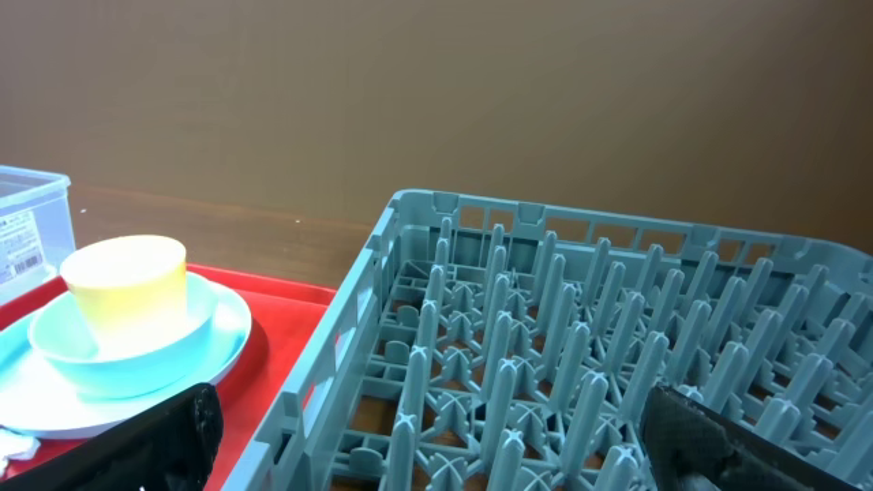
Input: For the slowest grab of the small light blue bowl located at column 131, row 375, should the gripper parked at the right or left edge of the picture be used?
Output: right
Input: Looking at this photo's reflection in a mirror, which side of the picture is the small yellow cup located at column 123, row 273 on, left or right?
Output: right
